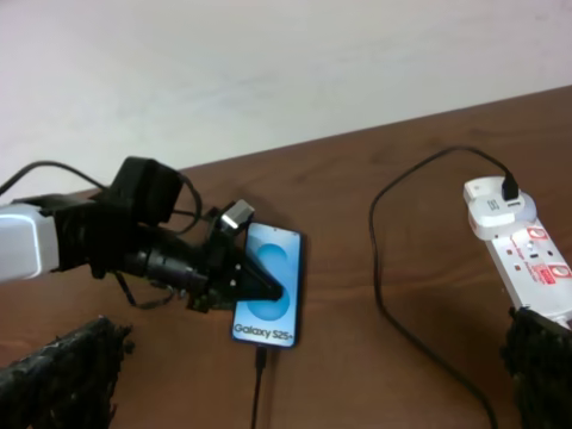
(1) Please provide the x, y, z coordinates, in centimeters, of the white adapter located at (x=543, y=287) in a frame centered at the closed fingertips of the gripper and aligned with the camera (x right, y up, z backward).
Solution: (24.6, -4.1, -29.8)
(2) State the position of the phone relative to the fingertips of the gripper as x, y, z values in centimeters, with the camera axes being x right, y up, z backward.
Solution: (-4.6, -8.5, -34.9)
